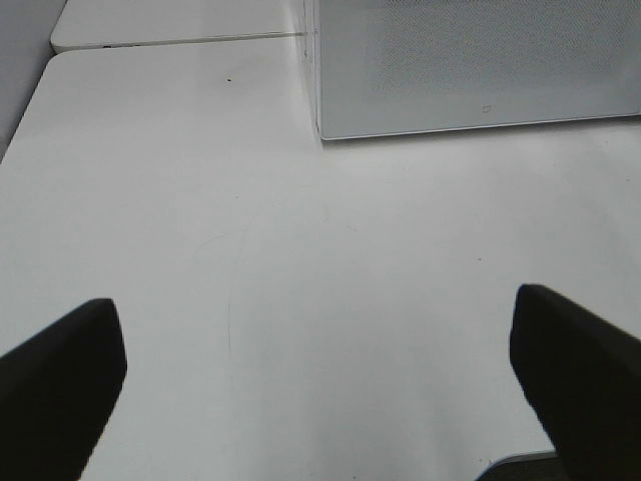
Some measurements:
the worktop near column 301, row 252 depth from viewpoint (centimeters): 45
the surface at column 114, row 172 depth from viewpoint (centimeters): 52
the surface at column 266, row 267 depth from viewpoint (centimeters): 44
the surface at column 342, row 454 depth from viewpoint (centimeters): 33
